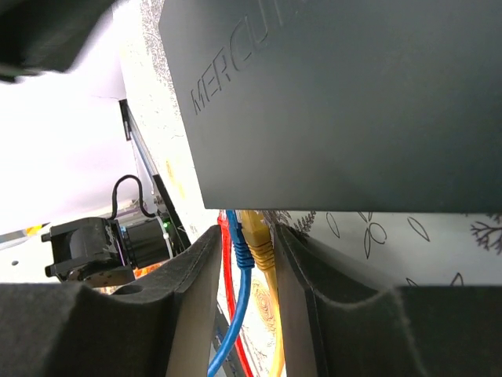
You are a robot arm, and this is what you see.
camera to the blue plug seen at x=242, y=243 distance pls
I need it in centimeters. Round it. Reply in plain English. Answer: The camera's distance to the blue plug seen at x=242, y=243 comes out to 16 cm.
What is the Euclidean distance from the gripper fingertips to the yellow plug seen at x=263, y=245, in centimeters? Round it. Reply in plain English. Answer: From the fingertips, the distance to the yellow plug seen at x=263, y=245 comes to 1 cm.
